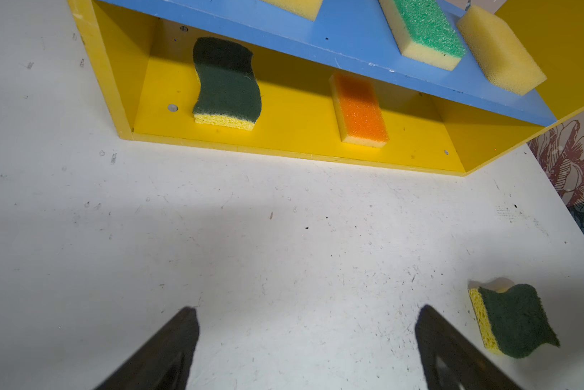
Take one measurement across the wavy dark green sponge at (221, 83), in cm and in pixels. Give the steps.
Actual size ≈ 6.3 cm
Opposite edges: (200, 83), (257, 83)
Size in the image = 257 − 200 = 57 px
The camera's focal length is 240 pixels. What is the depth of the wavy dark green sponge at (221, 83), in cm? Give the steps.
Distance = focal length × actual size / size in the image = 240 × 6.3 / 57 = 26.5 cm
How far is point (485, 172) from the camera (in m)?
0.47
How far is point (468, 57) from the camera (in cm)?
29.6
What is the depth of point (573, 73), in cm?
30.8
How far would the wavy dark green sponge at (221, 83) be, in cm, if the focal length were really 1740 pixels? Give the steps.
Distance = focal length × actual size / size in the image = 1740 × 6.3 / 57 = 192.3 cm
